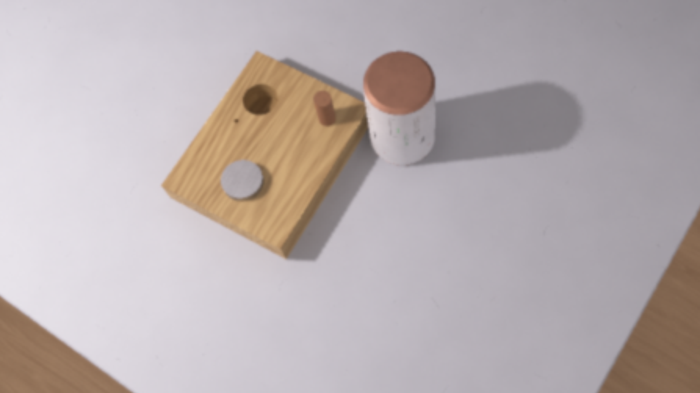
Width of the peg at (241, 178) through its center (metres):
0.040
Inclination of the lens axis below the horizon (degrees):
68
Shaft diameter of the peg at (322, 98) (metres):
0.018
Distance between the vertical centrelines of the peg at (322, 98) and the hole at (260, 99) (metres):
0.072
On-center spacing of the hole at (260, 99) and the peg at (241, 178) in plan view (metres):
0.092
